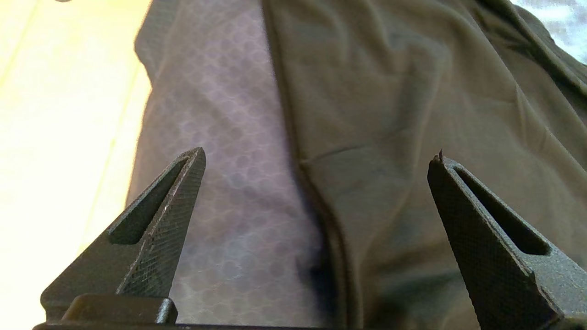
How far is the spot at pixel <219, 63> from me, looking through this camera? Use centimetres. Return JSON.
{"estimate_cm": 15.6}
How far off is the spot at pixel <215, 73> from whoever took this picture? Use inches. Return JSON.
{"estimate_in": 6.1}
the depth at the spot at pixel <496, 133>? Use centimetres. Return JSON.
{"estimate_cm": 20.7}
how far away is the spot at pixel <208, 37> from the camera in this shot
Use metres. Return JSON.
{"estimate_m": 0.162}
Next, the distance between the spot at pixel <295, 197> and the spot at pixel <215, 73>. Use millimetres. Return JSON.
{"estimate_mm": 77}
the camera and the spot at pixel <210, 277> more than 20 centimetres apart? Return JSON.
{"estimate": false}
